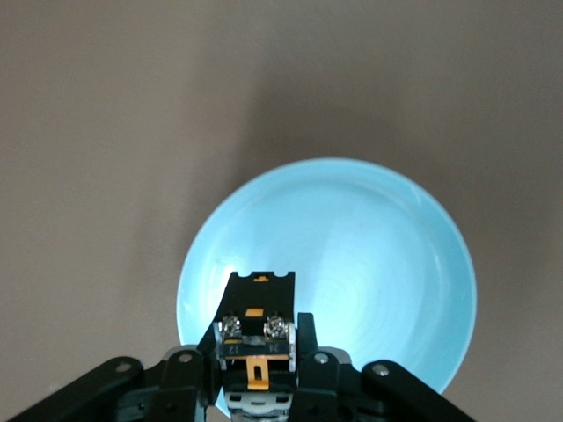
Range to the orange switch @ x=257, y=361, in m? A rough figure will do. 0.12
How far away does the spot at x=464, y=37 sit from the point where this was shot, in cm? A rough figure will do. 22
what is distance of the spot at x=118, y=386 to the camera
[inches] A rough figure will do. 4
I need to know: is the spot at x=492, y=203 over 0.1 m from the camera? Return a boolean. True
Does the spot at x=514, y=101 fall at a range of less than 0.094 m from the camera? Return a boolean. False
